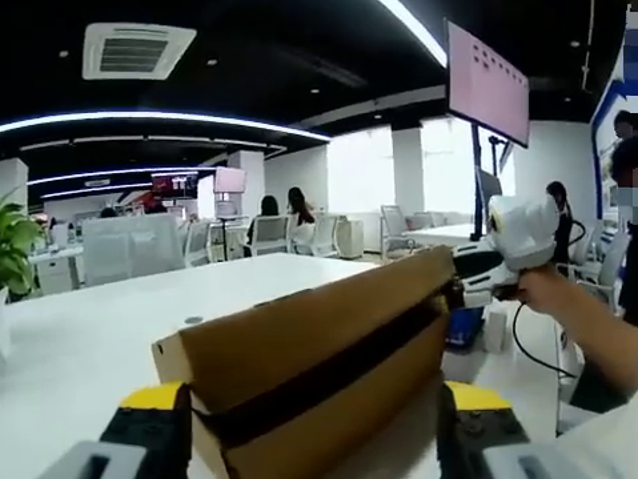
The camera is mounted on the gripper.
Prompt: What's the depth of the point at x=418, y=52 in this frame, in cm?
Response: Approximately 262.5 centimeters

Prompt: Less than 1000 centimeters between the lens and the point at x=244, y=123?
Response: Yes

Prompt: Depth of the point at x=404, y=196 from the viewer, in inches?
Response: Approximately 185.8 inches

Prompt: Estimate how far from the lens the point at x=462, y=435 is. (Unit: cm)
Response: Approximately 6.2 centimeters

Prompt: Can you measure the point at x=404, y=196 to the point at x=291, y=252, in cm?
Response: Approximately 251.1 centimeters

